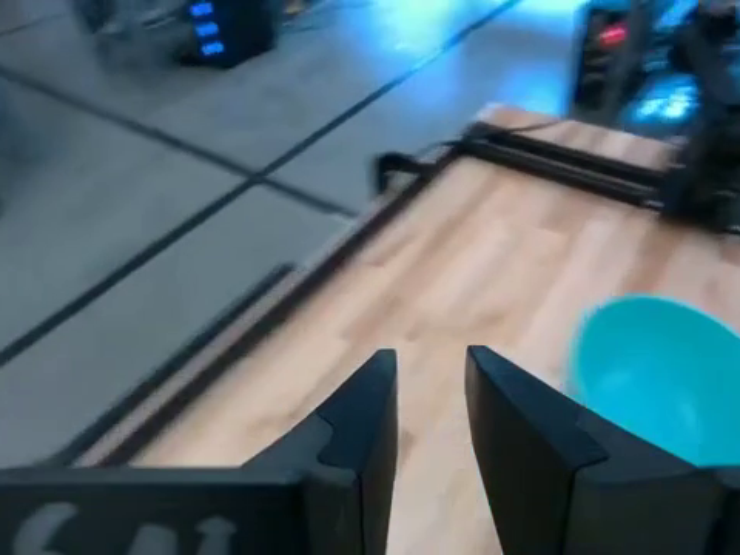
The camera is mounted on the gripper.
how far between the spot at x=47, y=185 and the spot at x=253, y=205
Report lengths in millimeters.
Around 1126 millimeters, point to point.
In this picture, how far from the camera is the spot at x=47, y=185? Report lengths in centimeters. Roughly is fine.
Looks like 248 centimeters.
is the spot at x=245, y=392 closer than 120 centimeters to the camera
Yes.
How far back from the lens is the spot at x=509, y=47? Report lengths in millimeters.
It's roughly 3098 millimeters from the lens.
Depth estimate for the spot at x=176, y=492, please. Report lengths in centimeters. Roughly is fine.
Roughly 4 centimeters.
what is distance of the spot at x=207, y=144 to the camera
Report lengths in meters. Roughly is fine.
2.62 meters from the camera.
